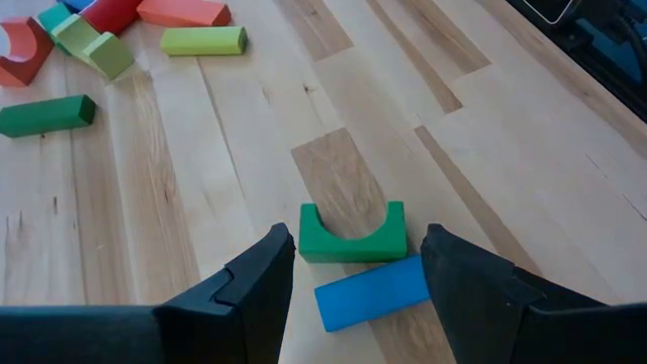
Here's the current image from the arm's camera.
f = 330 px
Which lateral direction should the end effector move to get clear of the blue bar at (373, 291)? -> Left
Using the wrist camera's axes, express the position of the green arch block at (353, 250) relative to the blue bar at (373, 291) as left/right, up/down and forward/back distances. Answer in millimetres. -> 11 millimeters to the left, 23 millimeters up and 2 millimeters back
